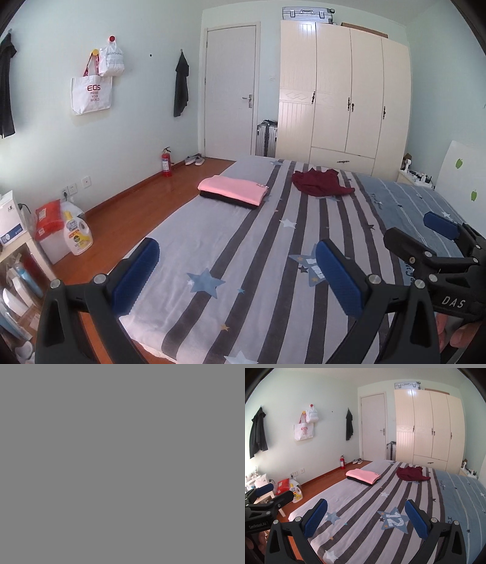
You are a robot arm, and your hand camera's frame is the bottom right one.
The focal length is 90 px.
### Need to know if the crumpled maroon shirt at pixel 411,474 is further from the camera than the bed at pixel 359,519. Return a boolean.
True

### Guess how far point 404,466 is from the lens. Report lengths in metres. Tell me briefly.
The camera is 1.193 metres from point 404,466.

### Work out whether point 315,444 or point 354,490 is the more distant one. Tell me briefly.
Point 315,444 is farther.

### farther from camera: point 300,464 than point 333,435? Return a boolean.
False

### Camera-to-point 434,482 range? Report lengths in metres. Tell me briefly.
Point 434,482 sits about 0.755 metres away.

